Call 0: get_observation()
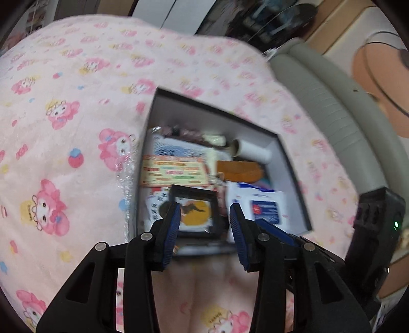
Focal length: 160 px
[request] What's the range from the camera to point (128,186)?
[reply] 22 centimeters
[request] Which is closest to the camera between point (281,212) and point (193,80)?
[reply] Point (281,212)
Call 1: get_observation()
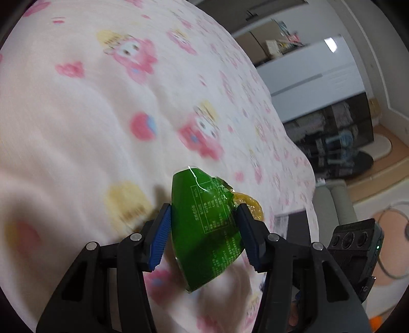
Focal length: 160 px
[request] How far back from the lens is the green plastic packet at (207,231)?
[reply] 10 centimeters
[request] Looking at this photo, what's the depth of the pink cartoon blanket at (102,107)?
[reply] 10 centimeters
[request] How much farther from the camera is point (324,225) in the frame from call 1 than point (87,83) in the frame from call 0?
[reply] 68 centimeters
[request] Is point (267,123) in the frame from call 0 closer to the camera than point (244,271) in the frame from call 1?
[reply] No
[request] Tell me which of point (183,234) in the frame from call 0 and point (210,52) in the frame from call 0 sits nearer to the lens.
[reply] Point (183,234) in the frame from call 0
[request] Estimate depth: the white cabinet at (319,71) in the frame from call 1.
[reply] 124 centimeters
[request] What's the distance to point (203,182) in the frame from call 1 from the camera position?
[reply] 11 centimeters
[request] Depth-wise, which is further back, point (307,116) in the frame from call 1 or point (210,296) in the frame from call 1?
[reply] Point (307,116) in the frame from call 1
